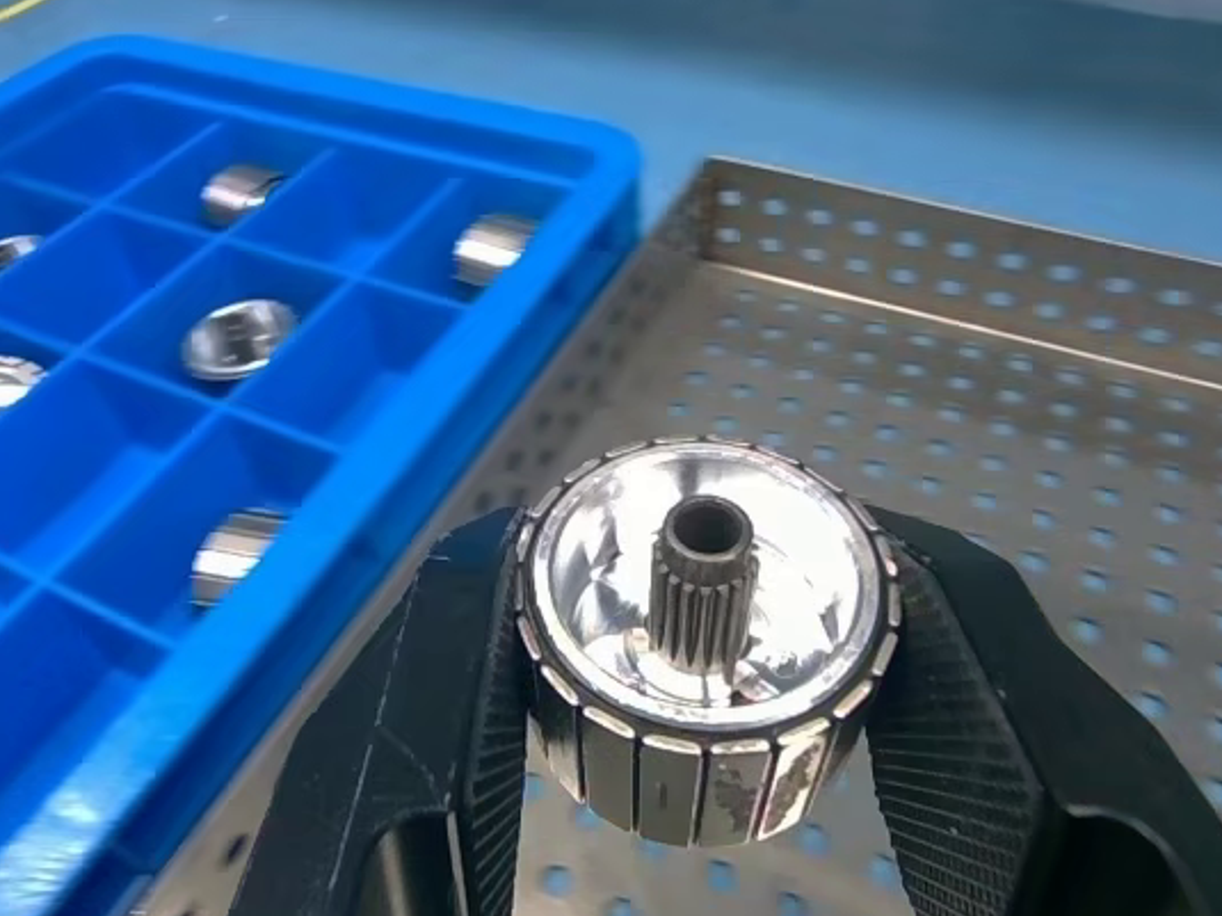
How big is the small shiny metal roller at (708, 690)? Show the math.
Real size: about 3.8 cm
Opposite edges: (708, 439), (708, 846)
Size in the image = 846 - 439 = 407 px
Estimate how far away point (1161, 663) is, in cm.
22.4
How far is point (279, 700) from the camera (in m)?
0.19
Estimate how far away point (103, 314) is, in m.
0.31
